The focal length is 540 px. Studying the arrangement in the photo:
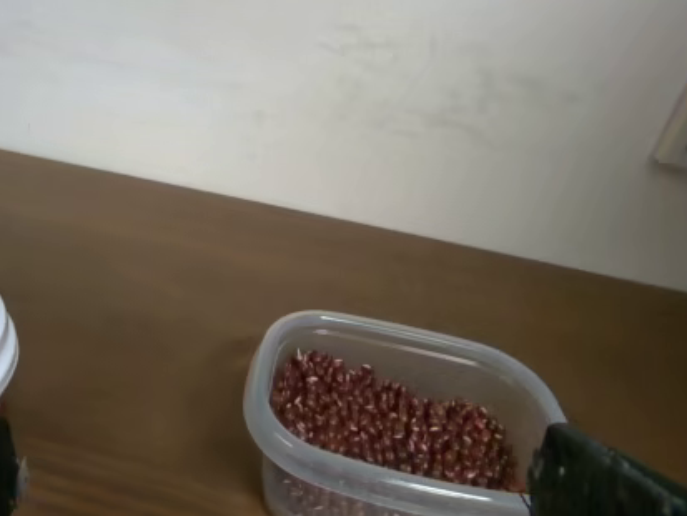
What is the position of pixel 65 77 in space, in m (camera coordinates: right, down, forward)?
(-0.309, -0.201, 0.565)

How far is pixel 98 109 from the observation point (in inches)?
22.86

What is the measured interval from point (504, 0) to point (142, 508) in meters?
0.53

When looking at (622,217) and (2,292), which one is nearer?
(2,292)

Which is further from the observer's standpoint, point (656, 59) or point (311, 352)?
point (656, 59)

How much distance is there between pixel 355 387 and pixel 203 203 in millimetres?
352

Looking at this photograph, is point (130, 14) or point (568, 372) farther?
point (130, 14)

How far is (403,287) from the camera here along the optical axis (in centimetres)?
53.0

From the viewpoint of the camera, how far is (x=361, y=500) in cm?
23.0

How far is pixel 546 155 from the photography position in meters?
0.60

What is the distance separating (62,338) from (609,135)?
558mm

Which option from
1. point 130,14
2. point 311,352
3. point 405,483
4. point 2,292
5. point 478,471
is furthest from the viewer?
point 130,14

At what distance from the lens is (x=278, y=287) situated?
1.562ft

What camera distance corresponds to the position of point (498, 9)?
536 mm

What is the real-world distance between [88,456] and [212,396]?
8.3 centimetres

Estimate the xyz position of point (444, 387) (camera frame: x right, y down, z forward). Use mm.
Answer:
(59, 76, 330)

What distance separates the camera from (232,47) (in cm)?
55.1

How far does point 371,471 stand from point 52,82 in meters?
0.56

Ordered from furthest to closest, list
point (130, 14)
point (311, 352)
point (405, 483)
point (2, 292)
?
1. point (130, 14)
2. point (2, 292)
3. point (311, 352)
4. point (405, 483)

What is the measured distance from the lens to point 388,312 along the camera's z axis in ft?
1.59

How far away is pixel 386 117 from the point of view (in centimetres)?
58.5

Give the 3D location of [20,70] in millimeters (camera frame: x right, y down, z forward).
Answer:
(-361, -210, 561)

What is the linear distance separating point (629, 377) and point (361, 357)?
0.28 m
